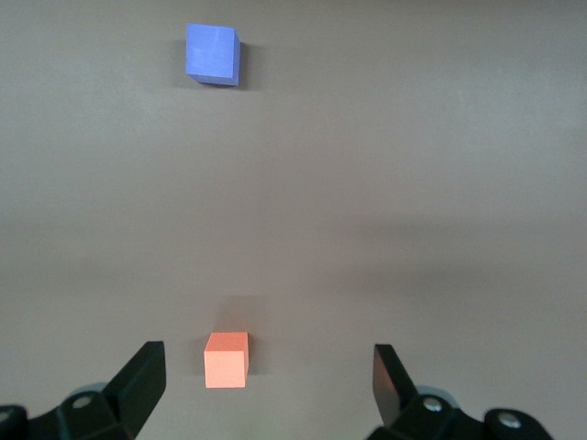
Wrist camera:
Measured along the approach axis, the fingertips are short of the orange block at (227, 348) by 36.4 centimeters.
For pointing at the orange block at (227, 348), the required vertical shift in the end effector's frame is down.
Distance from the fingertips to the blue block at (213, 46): 41.0 centimeters.
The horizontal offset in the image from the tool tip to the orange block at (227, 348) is 9.2 centimeters to the left.
